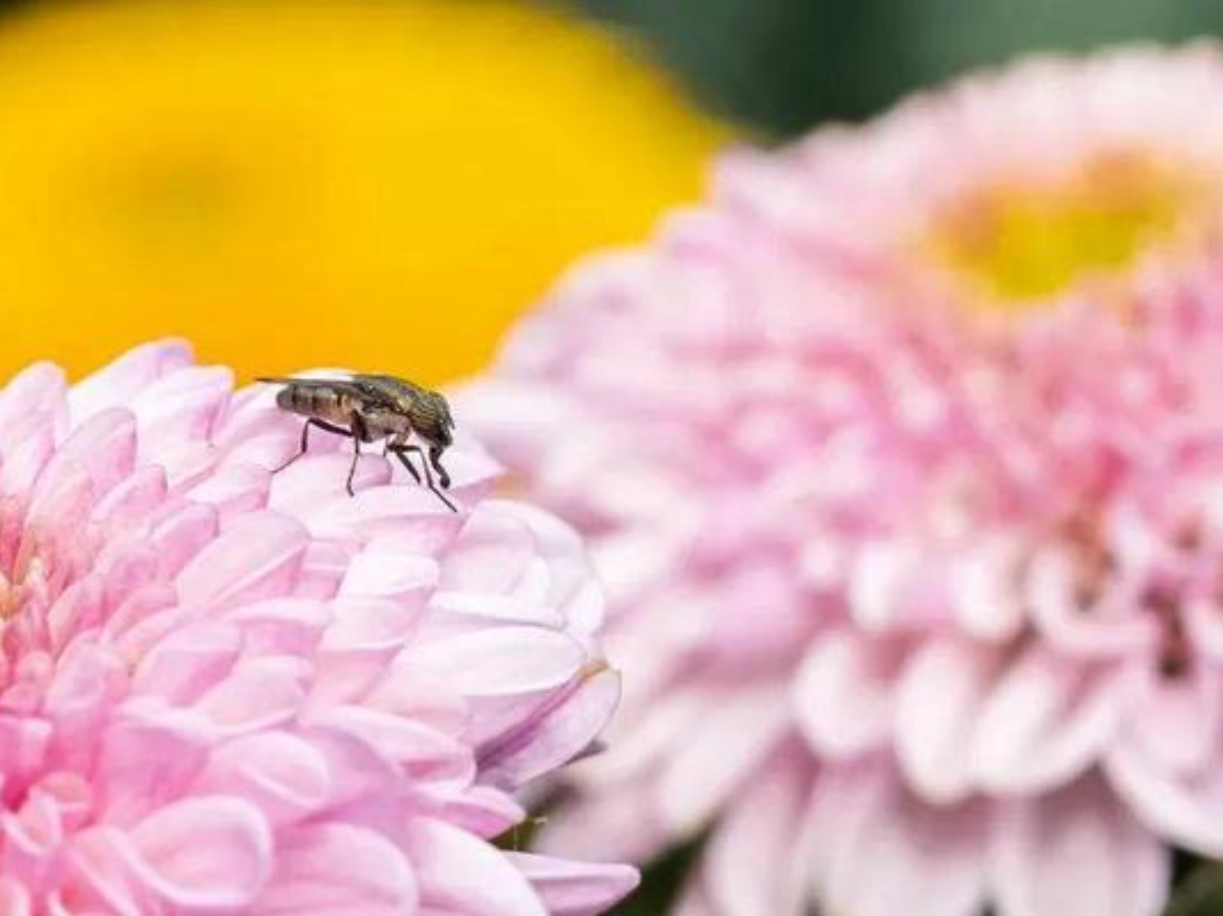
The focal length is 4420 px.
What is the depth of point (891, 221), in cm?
25.8
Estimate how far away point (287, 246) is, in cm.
32.1
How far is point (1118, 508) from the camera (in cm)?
21.6
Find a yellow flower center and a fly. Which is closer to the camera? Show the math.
Yellow flower center: at (1061, 228), depth ≈ 25.6 cm
Fly: at (375, 421), depth ≈ 16.9 cm
Comparison: 16.9 < 25.6
Closer to the camera: fly
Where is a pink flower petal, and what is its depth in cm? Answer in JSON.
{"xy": [1221, 797], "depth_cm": 20.1}
